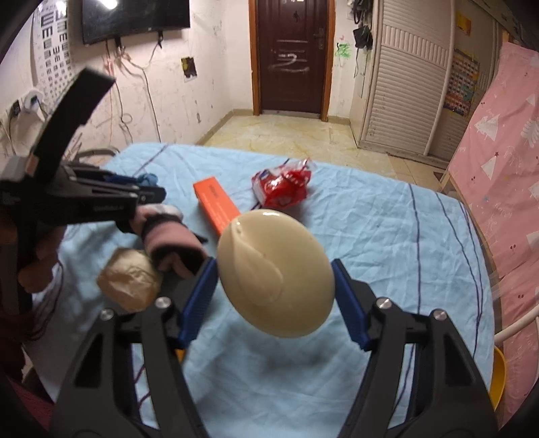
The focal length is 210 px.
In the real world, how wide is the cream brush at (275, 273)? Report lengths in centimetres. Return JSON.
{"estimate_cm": 5.5}
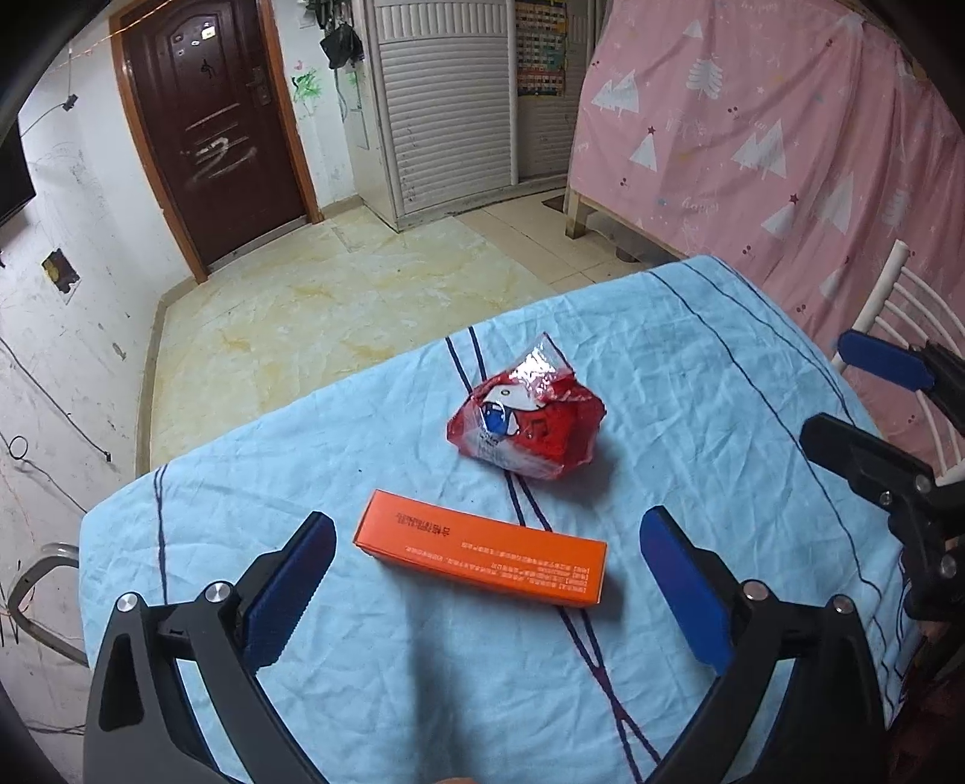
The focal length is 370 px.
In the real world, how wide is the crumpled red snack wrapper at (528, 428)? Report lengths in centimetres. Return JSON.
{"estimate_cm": 5.2}
